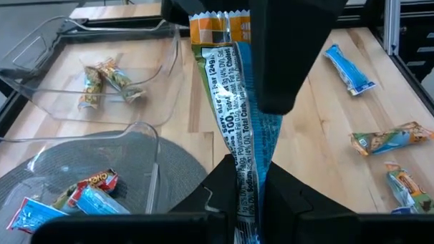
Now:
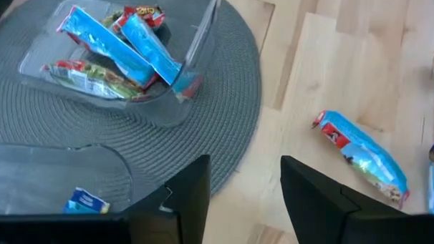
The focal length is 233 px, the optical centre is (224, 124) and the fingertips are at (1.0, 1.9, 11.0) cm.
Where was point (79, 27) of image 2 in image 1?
[31, 219]
